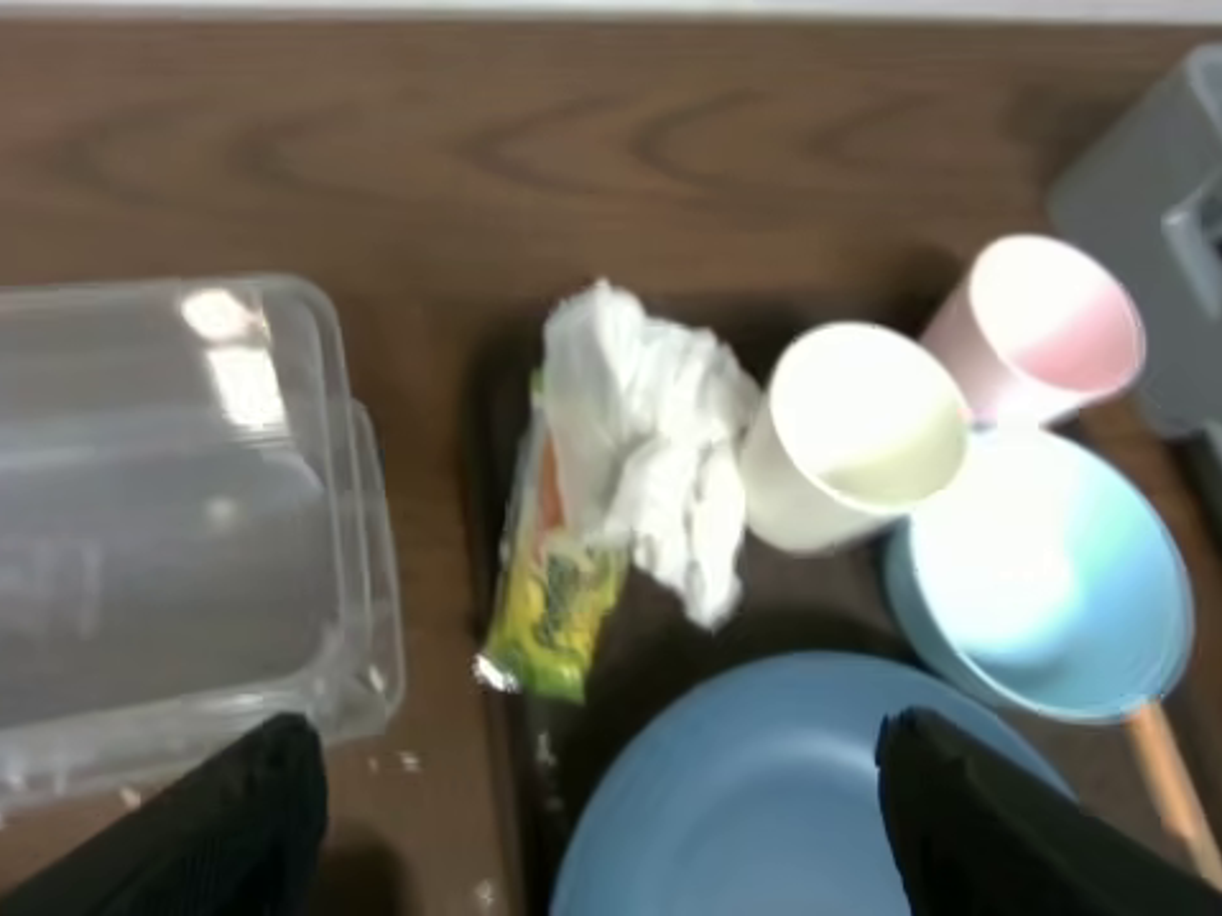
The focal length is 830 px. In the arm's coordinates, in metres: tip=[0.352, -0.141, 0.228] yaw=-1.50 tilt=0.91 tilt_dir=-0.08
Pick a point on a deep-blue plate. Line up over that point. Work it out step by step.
Deep-blue plate: at (733, 820)
Where the gripper would land: (472, 818)
Offset right in the picture ≈ 0.097 m
Offset up in the picture ≈ 0.000 m
Picture right, in the arm's axes = (cos(yaw), sin(yaw)) = (cos(-1.50), sin(-1.50)) = (0.071, -0.997)
Picture up, in the arm's axes = (-sin(yaw), cos(yaw)) = (0.997, 0.071)
Move = offset right × picture right + offset up × picture up = 0.097 × (0.071, -0.997) + 0.000 × (0.997, 0.071) = (0.007, -0.097) m
Target = tip + move = (0.352, -0.141) + (0.007, -0.097) = (0.359, -0.238) m
Distance to move = √(0.007² + (-0.097)²) = 0.097 m
Lined up before moving (within 0.02 m)? 0.097 ≥ 0.02, so no
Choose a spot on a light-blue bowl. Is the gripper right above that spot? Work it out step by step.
Light-blue bowl: at (1034, 565)
Where the gripper would land: (472, 818)
Offset right in the picture ≈ 0.244 m
Offset up in the picture ≈ 0.107 m
Picture right, in the arm's axes = (cos(yaw), sin(yaw)) = (cos(-1.50), sin(-1.50)) = (0.071, -0.997)
Picture up, in the arm's axes = (-sin(yaw), cos(yaw)) = (0.997, 0.071)
Move = offset right × picture right + offset up × picture up = 0.244 × (0.071, -0.997) + 0.107 × (0.997, 0.071) = (0.124, -0.236) m
Target = tip + move = (0.352, -0.141) + (0.124, -0.236) = (0.476, -0.377) m
Distance to move = √(0.124² + (-0.236)²) = 0.267 m
Lined up (within 0.02 m)? 0.267 ≥ 0.02, so no
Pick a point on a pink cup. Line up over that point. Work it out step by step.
Pink cup: at (1034, 335)
Where the gripper would land: (472, 818)
Offset right in the picture ≈ 0.232 m
Offset up in the picture ≈ 0.199 m
Picture right, in the arm's axes = (cos(yaw), sin(yaw)) = (cos(-1.50), sin(-1.50)) = (0.071, -0.997)
Picture up, in the arm's axes = (-sin(yaw), cos(yaw)) = (0.997, 0.071)
Move = offset right × picture right + offset up × picture up = 0.232 × (0.071, -0.997) + 0.199 × (0.997, 0.071) = (0.215, -0.217) m
Target = tip + move = (0.352, -0.141) + (0.215, -0.217) = (0.567, -0.358) m
Distance to move = √(0.215² + (-0.217)²) = 0.305 m
Lined up before moving (within 0.02 m)? 0.305 ≥ 0.02, so no
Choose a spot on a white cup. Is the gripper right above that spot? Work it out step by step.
White cup: at (858, 435)
Where the gripper would land: (472, 818)
Offset right in the picture ≈ 0.140 m
Offset up in the picture ≈ 0.141 m
Picture right, in the arm's axes = (cos(yaw), sin(yaw)) = (cos(-1.50), sin(-1.50)) = (0.071, -0.997)
Picture up, in the arm's axes = (-sin(yaw), cos(yaw)) = (0.997, 0.071)
Move = offset right × picture right + offset up × picture up = 0.140 × (0.071, -0.997) + 0.141 × (0.997, 0.071) = (0.151, -0.130) m
Target = tip + move = (0.352, -0.141) + (0.151, -0.130) = (0.503, -0.271) m
Distance to move = √(0.151² + (-0.130)²) = 0.199 m
Lined up (within 0.02 m)? 0.199 ≥ 0.02, so no
